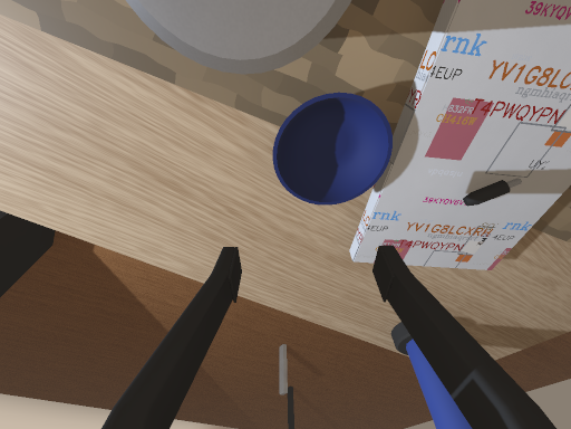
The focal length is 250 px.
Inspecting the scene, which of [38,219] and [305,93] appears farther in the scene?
[38,219]

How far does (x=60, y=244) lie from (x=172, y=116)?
5.800 ft

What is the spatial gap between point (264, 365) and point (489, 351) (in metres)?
2.492

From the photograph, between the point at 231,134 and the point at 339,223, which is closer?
the point at 231,134

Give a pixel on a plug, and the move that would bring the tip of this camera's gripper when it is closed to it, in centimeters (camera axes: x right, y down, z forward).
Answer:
(490, 192), offset (15.9, -4.3, 6.9)

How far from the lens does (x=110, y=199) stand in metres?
0.243

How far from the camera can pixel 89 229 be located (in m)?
0.266

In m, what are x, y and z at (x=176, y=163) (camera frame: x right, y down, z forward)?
(-0.095, -0.045, 0.222)

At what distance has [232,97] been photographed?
0.187 meters

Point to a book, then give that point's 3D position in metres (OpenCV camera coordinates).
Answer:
[476, 136], at (0.146, -0.059, 0.192)

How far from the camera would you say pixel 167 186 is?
0.772 ft

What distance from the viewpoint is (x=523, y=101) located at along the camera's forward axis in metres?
0.177

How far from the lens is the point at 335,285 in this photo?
0.333 meters

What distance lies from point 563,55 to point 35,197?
0.430m

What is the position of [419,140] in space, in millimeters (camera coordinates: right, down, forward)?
(103, -57, 193)

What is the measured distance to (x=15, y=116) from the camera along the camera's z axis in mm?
195

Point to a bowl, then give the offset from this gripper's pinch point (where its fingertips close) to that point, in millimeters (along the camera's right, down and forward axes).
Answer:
(332, 149), offset (27, -79, 67)

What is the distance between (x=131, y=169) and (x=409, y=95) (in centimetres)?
23.7

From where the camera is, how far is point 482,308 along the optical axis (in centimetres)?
37.5
